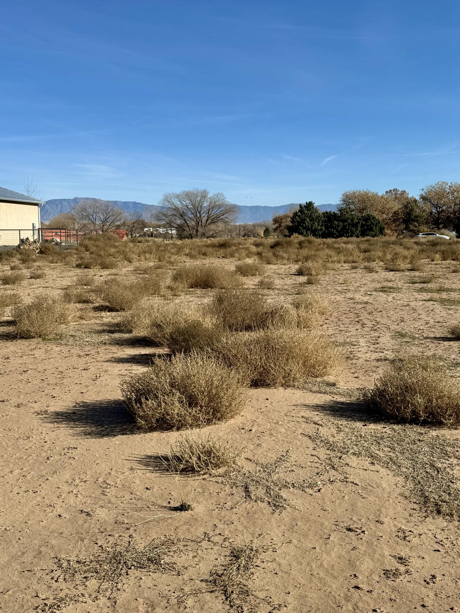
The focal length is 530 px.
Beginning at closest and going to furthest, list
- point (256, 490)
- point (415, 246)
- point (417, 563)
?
point (417, 563)
point (256, 490)
point (415, 246)

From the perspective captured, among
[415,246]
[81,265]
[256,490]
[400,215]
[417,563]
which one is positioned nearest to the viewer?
[417,563]

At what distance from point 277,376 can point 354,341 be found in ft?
9.77

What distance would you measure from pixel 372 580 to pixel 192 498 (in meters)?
1.40

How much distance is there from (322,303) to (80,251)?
24.7m

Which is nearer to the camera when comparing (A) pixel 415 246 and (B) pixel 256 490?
(B) pixel 256 490

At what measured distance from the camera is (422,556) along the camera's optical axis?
3.20m

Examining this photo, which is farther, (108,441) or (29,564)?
(108,441)

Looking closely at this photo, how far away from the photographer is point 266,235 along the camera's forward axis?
7138cm

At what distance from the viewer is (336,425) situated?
17.1 feet

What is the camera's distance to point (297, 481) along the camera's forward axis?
163 inches

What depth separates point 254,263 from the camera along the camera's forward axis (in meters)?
24.1

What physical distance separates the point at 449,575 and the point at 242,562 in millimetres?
1180

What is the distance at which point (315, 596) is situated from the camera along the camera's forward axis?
2.87 meters

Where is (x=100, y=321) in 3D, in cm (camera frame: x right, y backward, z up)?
(-266, -1087, -32)

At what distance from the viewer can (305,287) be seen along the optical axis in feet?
55.6

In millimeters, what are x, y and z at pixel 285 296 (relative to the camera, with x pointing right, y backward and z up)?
(1526, -14562, 273)

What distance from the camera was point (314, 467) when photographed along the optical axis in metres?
4.36

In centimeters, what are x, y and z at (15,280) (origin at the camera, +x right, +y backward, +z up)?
(-706, -1745, 85)

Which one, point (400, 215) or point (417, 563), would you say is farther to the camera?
point (400, 215)

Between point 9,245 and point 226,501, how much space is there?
123 ft

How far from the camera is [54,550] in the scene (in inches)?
129

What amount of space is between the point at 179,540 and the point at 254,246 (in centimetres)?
3294
